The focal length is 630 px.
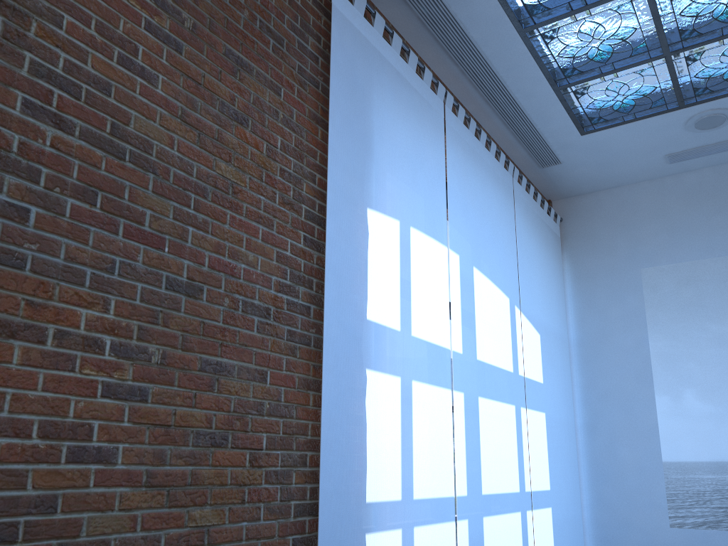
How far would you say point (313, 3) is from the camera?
3261 mm

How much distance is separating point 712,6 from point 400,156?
220 centimetres

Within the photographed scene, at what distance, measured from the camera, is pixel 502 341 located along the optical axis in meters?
4.69

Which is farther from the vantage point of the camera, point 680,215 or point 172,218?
point 680,215

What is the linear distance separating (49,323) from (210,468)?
0.78 metres

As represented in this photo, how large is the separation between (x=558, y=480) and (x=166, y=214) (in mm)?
4323

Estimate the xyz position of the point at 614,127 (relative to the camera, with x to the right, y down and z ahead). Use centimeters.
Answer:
(210, -143, 529)

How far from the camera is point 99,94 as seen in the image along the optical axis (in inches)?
81.5

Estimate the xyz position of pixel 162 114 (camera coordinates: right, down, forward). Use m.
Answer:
(-0.73, -0.67, 2.29)

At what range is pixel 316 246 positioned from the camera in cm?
298

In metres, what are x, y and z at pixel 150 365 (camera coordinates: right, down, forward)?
(-0.71, 0.22, 2.09)

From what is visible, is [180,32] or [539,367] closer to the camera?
[180,32]

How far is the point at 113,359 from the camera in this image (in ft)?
6.49

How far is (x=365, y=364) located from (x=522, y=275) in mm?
2659

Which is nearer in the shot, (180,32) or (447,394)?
(180,32)

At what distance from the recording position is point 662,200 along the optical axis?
20.1 feet

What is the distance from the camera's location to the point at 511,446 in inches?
179

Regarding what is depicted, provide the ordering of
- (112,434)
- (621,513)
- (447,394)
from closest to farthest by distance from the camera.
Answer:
(112,434) < (447,394) < (621,513)

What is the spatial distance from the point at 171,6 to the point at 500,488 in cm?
346

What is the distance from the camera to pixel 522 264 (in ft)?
17.6

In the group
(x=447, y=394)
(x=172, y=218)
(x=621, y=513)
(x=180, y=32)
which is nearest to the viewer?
(x=172, y=218)

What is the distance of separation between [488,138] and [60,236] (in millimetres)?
3823

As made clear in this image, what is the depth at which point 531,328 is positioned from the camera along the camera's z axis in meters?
5.31
